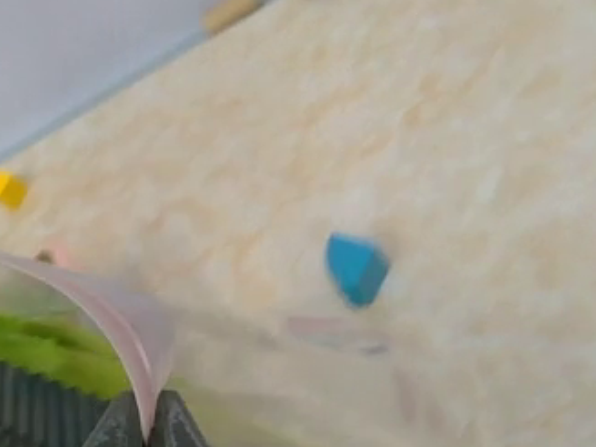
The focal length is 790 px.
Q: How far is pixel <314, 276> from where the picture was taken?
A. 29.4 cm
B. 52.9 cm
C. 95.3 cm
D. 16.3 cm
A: B
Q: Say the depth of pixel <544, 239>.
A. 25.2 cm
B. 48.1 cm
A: B
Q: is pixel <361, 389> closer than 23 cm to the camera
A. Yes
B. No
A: B
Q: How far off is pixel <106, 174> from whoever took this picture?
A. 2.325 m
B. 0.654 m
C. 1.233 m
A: B
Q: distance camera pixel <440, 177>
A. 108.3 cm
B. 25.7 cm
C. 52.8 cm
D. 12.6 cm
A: C
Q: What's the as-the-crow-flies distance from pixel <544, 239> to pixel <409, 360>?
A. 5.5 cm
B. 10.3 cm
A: B
